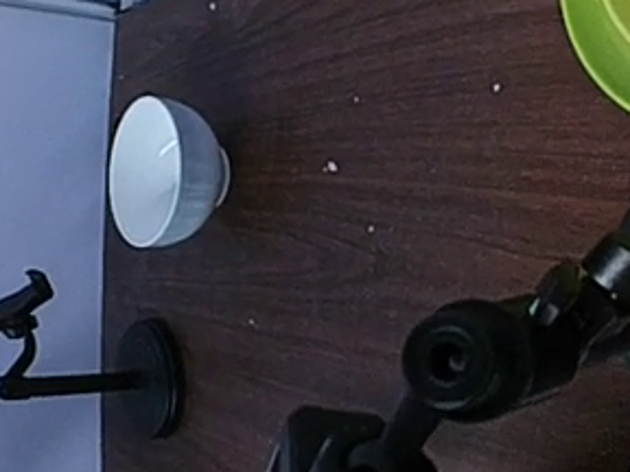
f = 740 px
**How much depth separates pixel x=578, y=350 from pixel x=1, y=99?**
56.5 cm

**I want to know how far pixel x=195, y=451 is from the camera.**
61.8 cm

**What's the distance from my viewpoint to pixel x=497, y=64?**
38.8 cm

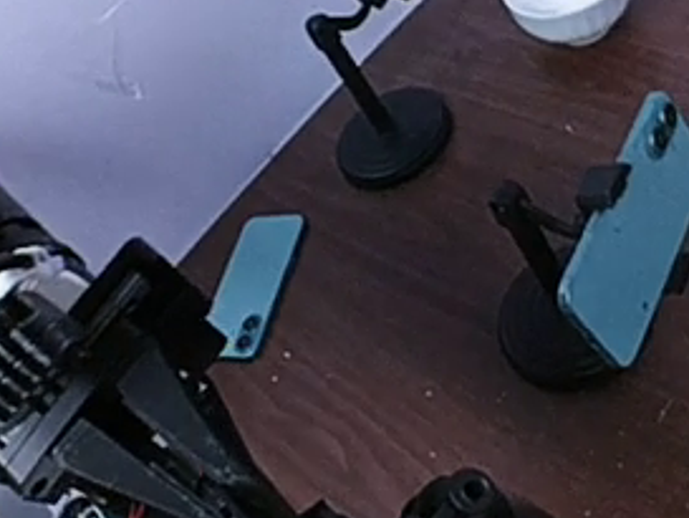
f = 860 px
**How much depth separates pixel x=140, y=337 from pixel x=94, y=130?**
52.6 cm

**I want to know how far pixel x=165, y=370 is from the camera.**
27.9 cm

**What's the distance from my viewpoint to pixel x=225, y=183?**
91.9 cm

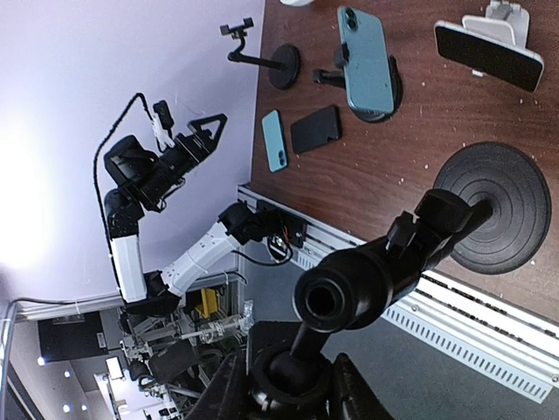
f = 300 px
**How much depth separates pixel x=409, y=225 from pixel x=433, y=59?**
28.7 cm

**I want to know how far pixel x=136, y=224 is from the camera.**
47.6 cm

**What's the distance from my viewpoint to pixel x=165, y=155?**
48.9 cm

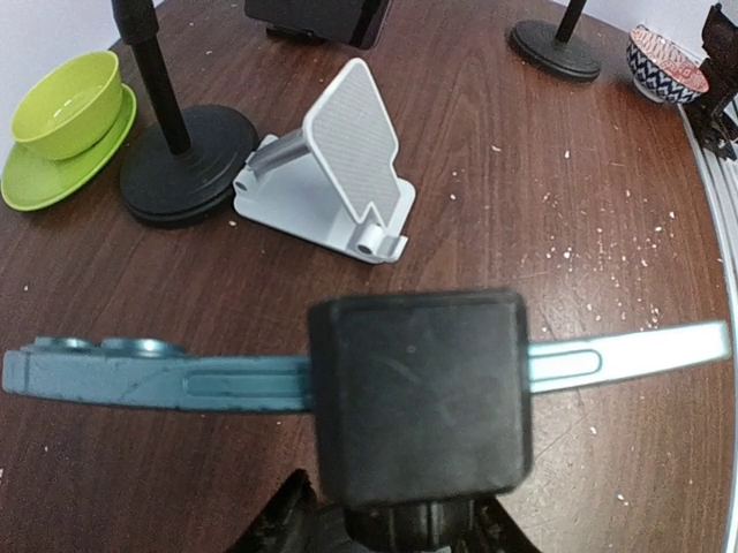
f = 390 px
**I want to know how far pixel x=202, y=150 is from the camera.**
24.2 cm

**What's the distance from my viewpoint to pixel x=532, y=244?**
25.3 cm

